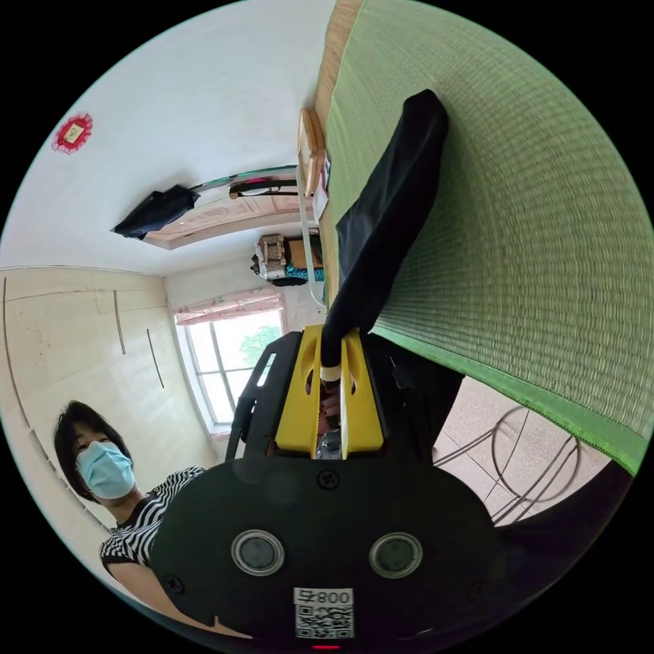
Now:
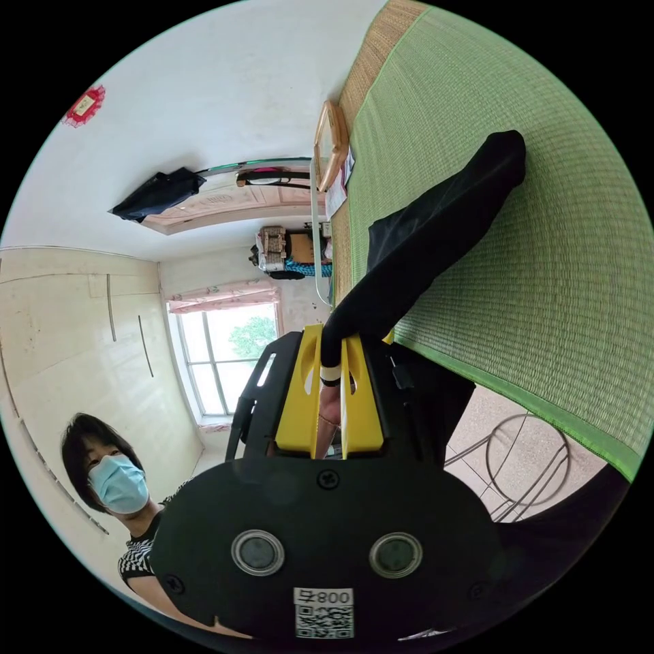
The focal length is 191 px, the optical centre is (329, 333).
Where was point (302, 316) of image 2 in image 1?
[307, 321]
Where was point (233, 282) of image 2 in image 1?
[237, 292]
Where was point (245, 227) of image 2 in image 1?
[244, 237]
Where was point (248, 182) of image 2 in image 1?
[241, 193]
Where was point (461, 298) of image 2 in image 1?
[416, 278]
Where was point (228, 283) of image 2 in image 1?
[233, 292]
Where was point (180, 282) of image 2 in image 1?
[186, 294]
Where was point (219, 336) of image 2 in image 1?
[227, 345]
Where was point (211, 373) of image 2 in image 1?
[221, 382]
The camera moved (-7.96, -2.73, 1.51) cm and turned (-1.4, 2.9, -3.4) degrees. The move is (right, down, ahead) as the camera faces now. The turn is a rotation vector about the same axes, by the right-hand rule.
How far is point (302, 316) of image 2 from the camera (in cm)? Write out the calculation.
Match in image 1: (307, 321)
Lens distortion: small
Without the rotation = (307, 321) rotated by (1.4, -2.9, 3.4) degrees = (298, 315)
Shift in x = 298 - 302 = -4 px, too small to triangulate
Depth ≈ 352.8 cm
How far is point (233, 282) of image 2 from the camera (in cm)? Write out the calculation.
Match in image 1: (237, 292)
Lens distortion: too large to triangulate
Depth ≈ 316.0 cm
